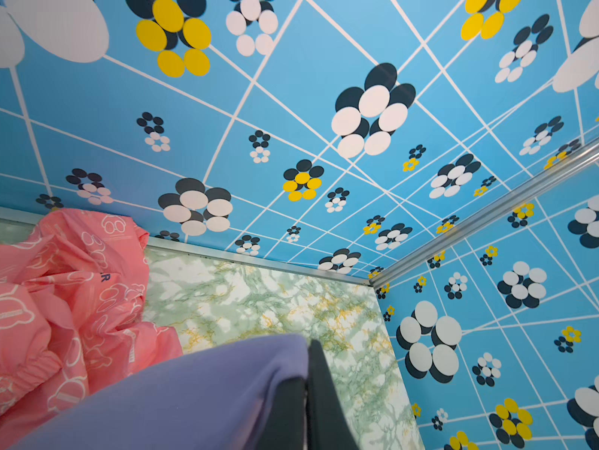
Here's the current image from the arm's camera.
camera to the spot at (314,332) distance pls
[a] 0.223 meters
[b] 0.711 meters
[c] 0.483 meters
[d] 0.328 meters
[b] 0.711 meters
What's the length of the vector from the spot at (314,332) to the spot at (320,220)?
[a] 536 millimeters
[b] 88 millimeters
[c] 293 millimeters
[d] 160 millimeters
[c] 293 millimeters
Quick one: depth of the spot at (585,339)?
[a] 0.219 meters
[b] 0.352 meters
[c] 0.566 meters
[c] 0.566 meters
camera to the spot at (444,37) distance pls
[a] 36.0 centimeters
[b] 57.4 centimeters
[a] 36.0 centimeters
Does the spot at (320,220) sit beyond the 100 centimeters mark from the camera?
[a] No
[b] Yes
[a] No
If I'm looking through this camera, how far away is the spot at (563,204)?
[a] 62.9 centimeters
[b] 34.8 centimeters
[a] 62.9 centimeters
